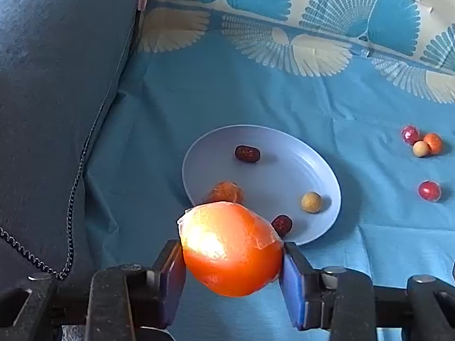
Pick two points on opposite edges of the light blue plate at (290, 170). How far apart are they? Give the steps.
Actual size ≈ 20.5 cm
Edge pixels: (188, 149), (340, 208)
Size in the image = √((340 − 188)² + (208 − 149)²) = 163 px
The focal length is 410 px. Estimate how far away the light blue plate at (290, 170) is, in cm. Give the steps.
Depth = focal length × actual size / size in the image = 410 × 20.5 / 163 = 51.6 cm
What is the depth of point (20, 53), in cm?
37.3
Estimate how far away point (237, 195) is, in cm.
46.4
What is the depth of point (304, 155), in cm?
56.0
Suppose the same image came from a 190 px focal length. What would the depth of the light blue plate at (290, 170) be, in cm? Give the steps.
Depth = focal length × actual size / size in the image = 190 × 20.5 / 163 = 23.9 cm
